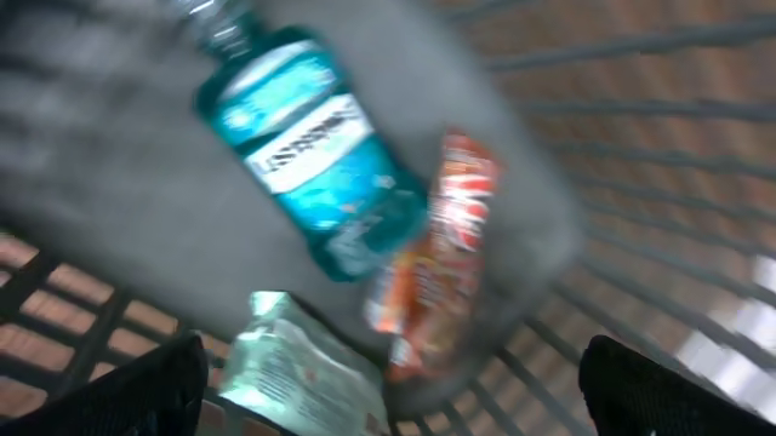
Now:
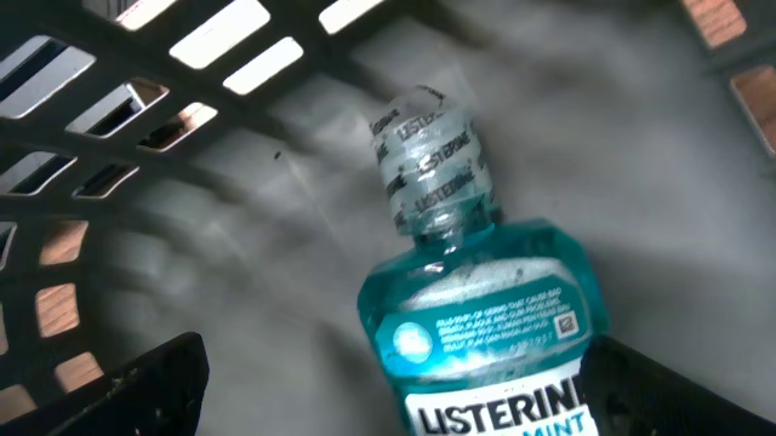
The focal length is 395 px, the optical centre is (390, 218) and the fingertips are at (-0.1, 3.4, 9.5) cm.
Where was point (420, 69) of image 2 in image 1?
out of view
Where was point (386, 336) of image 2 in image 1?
[220, 121]
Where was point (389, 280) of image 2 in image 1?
[209, 84]
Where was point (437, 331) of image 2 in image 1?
[249, 104]
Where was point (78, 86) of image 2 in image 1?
out of view
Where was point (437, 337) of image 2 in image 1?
[251, 108]
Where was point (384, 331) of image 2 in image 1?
[217, 118]
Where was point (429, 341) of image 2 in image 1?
[248, 113]
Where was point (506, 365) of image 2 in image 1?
[300, 109]
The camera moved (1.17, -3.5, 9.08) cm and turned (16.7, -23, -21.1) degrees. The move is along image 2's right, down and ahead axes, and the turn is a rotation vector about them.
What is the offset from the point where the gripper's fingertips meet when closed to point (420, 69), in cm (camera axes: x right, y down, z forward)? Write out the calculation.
In image 1: out of view, so can't triangulate
Depth by eye ≈ 14.0 cm
Right of the camera = (x - centre x) * depth / focal length = (420 - 390) * 14.0 / 395 = 1.1 cm
Down from the camera = (y - centre y) * depth / focal length = (69 - 218) * 14.0 / 395 = -5.3 cm
From the fingertips = (right, down, depth) - fingertips = (1.1, -5.3, 14.0) - (-0.1, 3.4, 9.5) = (1.2, -8.7, 4.5) cm
Would the fingertips close on that exact spot? no
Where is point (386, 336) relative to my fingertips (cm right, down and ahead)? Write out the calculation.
In image 1: (220, 121)
Lens distortion: small
With the camera's turn undone = (220, 121) rotated by (-16.7, 23, 21.1) degrees = (409, 218)
Parallax in y = 218 - 336 = -118 px
Pixels from centre = 218 - 218 = 0 px
Depth = (focal length * move down - pixels from centre * move ahead) / parallax = (395 * (-3.5) - 0 * 9.08) / (-118) = (-1382.5 - 0) / (-118) = -1382.5 / (-118) = 11.7 cm
Right of the camera = (x - centre x) * depth / focal length = (386 - 390) * 11.7 / 395 = -0.1 cm
Down from the camera = (y - centre y) * depth / focal length = (336 - 218) * 11.7 / 395 = 3.5 cm
From the fingertips = (right, down, depth) - fingertips = (-0.1, 3.5, 11.7) - (-0.1, 3.4, 9.5) = (0.0, 0.1, 2.2) cm
Would the fingertips close on that exact spot? no
